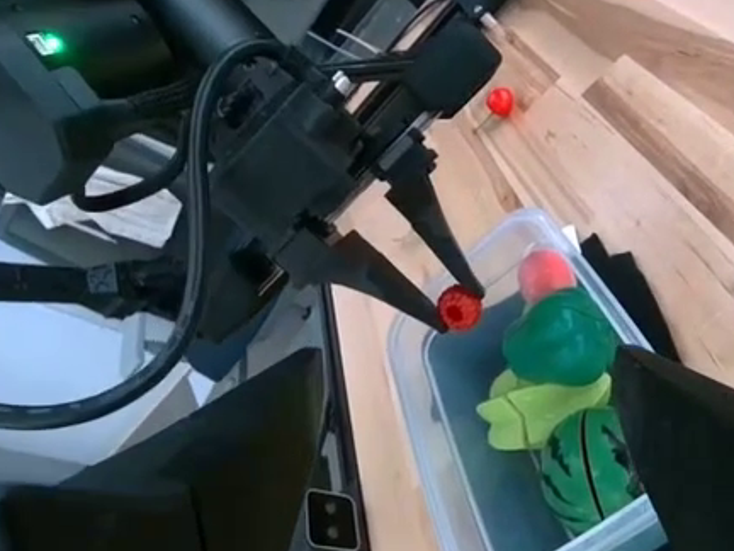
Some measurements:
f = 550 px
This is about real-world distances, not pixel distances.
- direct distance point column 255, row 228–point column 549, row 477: 16.3 cm.
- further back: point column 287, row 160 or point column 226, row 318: Point column 226, row 318.
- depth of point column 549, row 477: 23.5 cm.
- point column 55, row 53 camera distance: 17.5 cm.
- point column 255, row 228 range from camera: 21.9 cm.
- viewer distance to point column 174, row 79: 21.1 cm.
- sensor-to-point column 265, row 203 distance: 21.3 cm.
